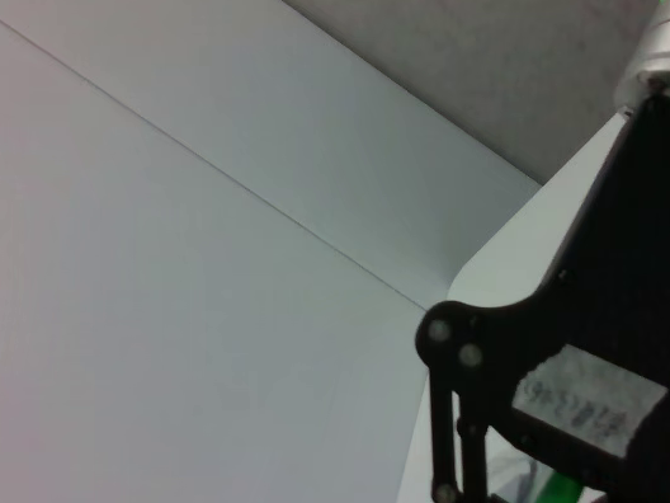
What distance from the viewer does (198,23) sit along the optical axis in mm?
814

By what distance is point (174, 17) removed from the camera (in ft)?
2.613

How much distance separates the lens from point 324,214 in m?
0.753

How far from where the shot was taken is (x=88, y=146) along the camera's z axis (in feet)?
2.064

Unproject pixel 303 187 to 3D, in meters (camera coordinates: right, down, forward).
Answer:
(-0.031, -0.063, 0.759)

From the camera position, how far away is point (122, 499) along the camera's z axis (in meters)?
0.477

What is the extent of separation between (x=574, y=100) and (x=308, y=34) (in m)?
0.322

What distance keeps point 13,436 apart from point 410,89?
656 mm

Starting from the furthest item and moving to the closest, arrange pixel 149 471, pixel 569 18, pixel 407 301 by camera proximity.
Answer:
pixel 569 18, pixel 407 301, pixel 149 471

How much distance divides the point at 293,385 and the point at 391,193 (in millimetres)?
299

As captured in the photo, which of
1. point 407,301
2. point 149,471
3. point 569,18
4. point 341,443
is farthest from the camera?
point 569,18

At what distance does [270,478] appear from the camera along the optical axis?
1.797ft

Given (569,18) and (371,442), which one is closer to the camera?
(371,442)

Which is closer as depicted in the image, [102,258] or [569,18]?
[102,258]

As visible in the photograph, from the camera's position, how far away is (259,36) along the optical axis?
2.840 ft

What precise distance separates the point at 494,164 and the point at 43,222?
608mm

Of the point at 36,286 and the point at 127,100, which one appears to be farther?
the point at 127,100

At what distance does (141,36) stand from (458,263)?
1.300 feet

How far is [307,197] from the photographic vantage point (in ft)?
2.468

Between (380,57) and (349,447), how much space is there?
0.514 meters

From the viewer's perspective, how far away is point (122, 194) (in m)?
0.620

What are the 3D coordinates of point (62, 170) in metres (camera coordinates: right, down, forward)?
(-0.212, -0.063, 0.600)

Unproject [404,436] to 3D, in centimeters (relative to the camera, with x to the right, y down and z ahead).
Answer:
(5.8, 15.4, 64.5)
